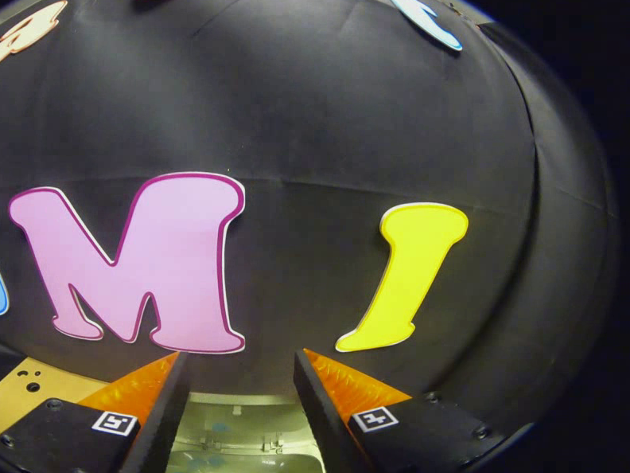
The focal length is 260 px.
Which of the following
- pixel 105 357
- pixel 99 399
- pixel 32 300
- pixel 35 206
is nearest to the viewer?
pixel 99 399

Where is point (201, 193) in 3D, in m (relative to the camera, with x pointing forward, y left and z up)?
(0.247, 0.117, 0.053)

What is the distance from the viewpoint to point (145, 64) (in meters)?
0.181

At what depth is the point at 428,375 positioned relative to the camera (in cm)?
55.6

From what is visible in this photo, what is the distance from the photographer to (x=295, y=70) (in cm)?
23.3

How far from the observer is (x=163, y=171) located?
0.228 meters

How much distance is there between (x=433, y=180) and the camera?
316 millimetres

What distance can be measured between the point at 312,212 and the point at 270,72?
0.621ft

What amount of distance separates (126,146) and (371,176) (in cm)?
28.1

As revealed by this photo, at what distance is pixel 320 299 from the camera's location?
13.38 inches

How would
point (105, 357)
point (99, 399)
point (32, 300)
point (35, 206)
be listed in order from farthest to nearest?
point (105, 357)
point (32, 300)
point (35, 206)
point (99, 399)

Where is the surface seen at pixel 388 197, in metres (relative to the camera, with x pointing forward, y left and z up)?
(0.305, -0.093, 0.054)

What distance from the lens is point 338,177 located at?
0.281m

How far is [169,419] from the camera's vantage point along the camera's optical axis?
66mm

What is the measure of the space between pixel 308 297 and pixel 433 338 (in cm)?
34.3

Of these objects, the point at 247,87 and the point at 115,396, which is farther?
the point at 247,87

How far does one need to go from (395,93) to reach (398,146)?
0.083 meters

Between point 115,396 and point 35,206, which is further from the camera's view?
point 35,206

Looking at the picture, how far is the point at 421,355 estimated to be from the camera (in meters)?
0.495

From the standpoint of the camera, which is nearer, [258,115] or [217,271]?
[258,115]

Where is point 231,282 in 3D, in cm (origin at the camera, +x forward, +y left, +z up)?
(29.5, 10.0, -6.4)

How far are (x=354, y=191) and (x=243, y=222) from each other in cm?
13.3

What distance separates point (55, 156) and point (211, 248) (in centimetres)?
25.1
